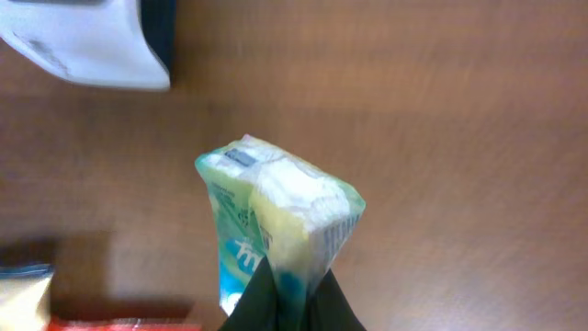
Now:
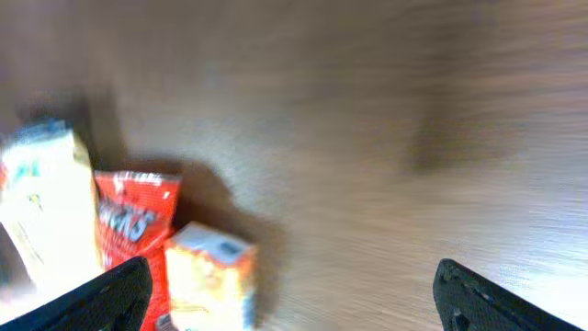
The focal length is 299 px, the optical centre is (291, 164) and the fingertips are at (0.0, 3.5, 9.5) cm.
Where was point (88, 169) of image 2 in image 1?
[47, 319]
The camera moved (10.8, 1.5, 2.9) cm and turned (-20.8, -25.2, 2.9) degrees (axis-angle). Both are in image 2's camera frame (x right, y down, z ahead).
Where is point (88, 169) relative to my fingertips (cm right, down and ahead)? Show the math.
Same point in image 1: (47, 319)
Lens distortion: small
With the camera's turn undone = (47, 319) rotated by (20.8, 25.2, -2.9) degrees = (233, 187)
Parallax in x = 233 - 88 = 145 px
Pixels from centre = 233 - 291 = -58 px
Depth = (focal length * move right - pixels from centre * move ahead) / parallax = (299 * 10.8 - (-58) * 2.9) / 145 = (3229.2 - (-168.2)) / 145 = 3397.4 / 145 = 23.4 cm
Right of the camera = (x - centre x) * depth / focal length = (88 - 291) * 23.4 / 299 = -15.9 cm
Down from the camera = (y - centre y) * depth / focal length = (169 - 164) * 23.4 / 299 = 0.4 cm
Offset = (right, down, depth) - fingertips = (-15.9, 0.4, 23.4) - (0.0, 3.5, 9.5) = (-15.9, -3.1, 13.9) cm
Between the fingers? no
